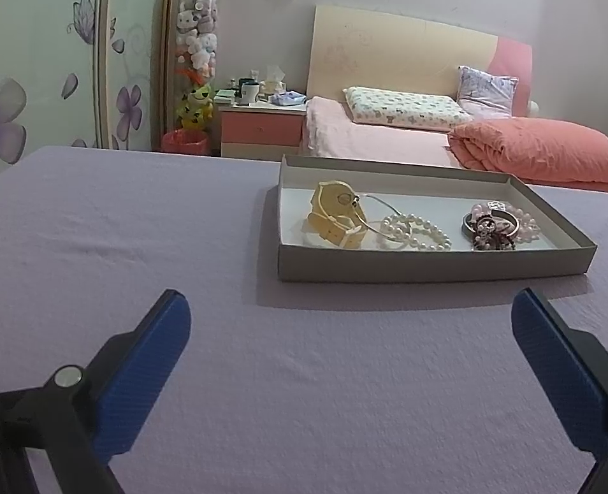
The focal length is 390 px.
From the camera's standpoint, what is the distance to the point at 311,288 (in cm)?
32.1

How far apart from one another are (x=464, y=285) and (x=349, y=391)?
16.1 centimetres

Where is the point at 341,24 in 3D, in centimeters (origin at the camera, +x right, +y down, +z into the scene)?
(19.6, -128.0, 199.7)

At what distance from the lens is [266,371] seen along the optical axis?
0.244 metres

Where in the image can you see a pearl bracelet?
(413, 232)

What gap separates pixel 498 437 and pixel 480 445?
14 millimetres

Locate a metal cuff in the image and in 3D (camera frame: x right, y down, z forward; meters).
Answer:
(491, 231), at (0.202, -0.013, 0.390)

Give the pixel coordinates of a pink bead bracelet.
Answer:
[519,215]

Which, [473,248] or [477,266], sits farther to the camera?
[473,248]

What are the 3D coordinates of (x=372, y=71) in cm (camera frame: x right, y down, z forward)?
(39.6, -104.2, 213.5)

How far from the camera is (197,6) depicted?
69.85 inches

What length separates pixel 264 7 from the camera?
6.481ft

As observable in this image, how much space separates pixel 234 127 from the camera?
79.42 inches

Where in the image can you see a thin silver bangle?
(386, 208)

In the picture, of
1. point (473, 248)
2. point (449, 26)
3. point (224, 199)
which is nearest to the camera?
point (473, 248)

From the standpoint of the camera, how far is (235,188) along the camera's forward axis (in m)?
0.467

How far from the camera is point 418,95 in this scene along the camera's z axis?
2122 millimetres

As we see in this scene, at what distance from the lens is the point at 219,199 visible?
1.439ft

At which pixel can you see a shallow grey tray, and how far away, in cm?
[431, 263], 32.0 cm

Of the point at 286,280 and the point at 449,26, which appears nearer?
the point at 286,280

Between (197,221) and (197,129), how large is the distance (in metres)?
1.903

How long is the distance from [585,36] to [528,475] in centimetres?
315.3

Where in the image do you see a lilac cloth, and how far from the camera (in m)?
(98, 253), 0.328 m
